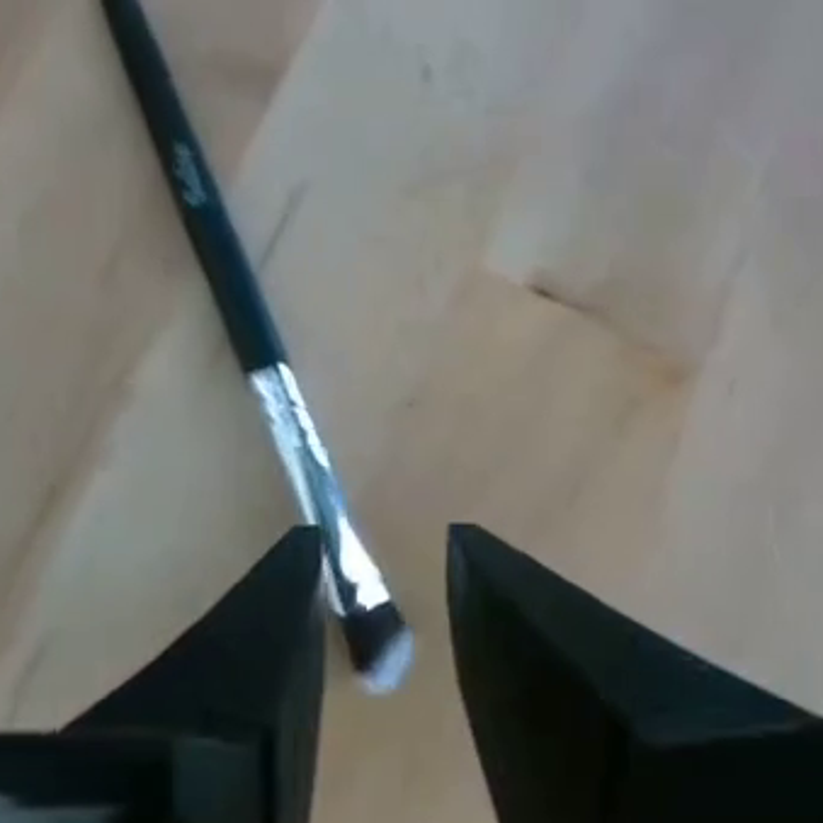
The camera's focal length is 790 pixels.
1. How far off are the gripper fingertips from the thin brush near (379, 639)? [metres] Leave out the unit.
0.021
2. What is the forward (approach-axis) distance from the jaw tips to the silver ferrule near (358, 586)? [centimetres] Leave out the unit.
1.4
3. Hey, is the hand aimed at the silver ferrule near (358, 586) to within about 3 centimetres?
Yes.
